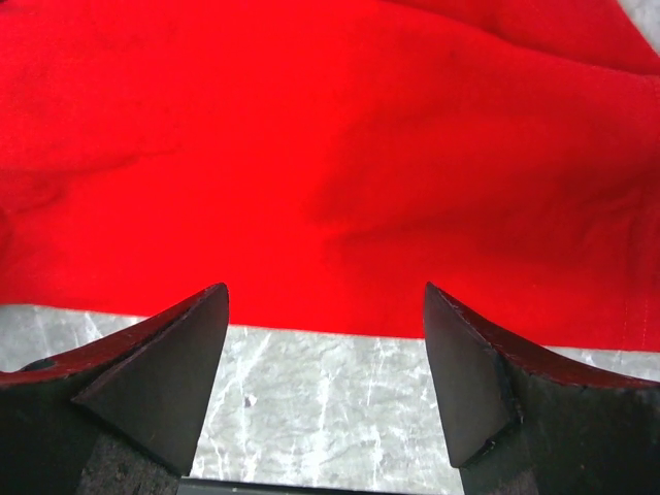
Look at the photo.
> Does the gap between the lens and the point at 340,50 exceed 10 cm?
yes
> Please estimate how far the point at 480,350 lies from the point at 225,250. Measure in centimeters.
14.7 cm
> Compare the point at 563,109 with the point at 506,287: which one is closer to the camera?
the point at 563,109
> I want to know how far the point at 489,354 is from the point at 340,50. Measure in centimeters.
12.1 cm
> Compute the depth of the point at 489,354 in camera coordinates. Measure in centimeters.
8.5 cm
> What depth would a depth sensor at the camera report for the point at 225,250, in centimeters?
20.4 cm
